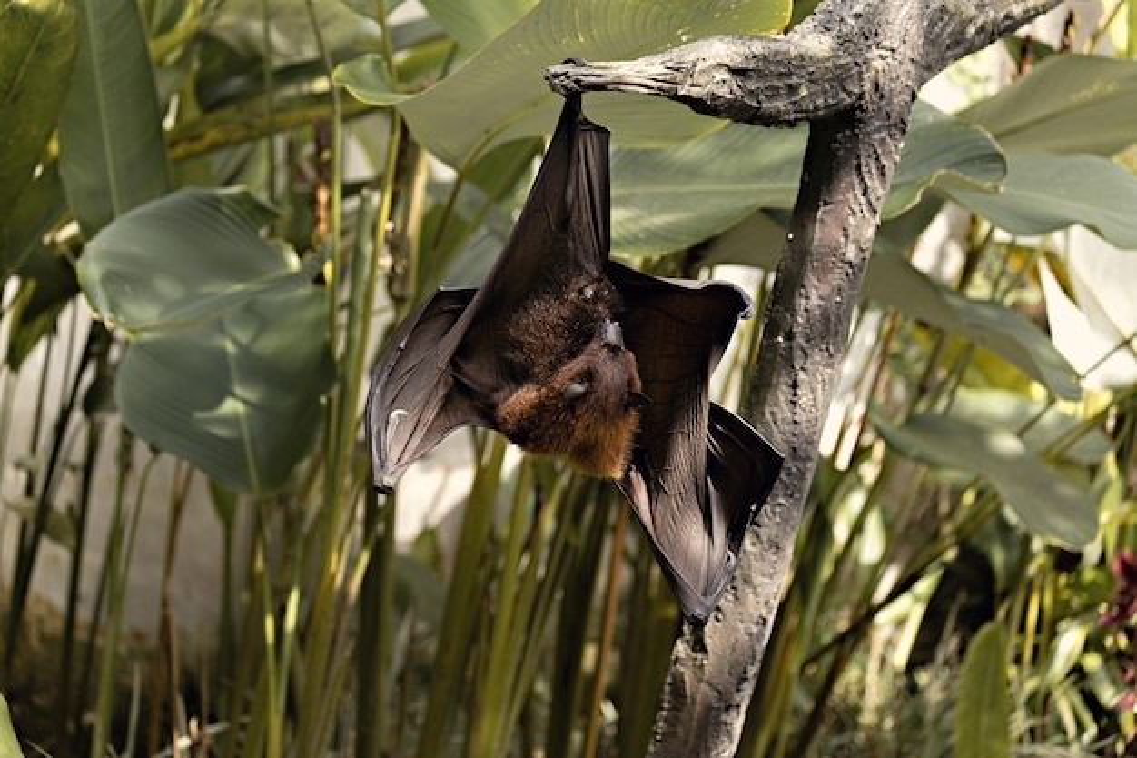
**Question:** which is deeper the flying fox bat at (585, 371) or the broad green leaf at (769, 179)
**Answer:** broad green leaf

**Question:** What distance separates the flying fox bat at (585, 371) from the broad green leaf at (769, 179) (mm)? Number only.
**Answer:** 704

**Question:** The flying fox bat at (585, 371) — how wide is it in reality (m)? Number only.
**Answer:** 0.293

